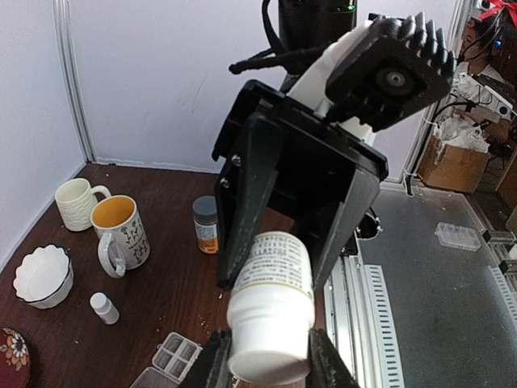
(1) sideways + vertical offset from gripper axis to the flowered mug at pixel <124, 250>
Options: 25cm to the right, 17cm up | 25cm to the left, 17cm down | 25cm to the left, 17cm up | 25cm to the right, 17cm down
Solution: 25cm to the left, 17cm down
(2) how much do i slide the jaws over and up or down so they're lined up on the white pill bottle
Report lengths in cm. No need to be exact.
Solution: 0cm to the right, 2cm up.
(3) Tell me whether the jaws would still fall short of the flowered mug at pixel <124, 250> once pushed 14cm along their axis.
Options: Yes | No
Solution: Yes
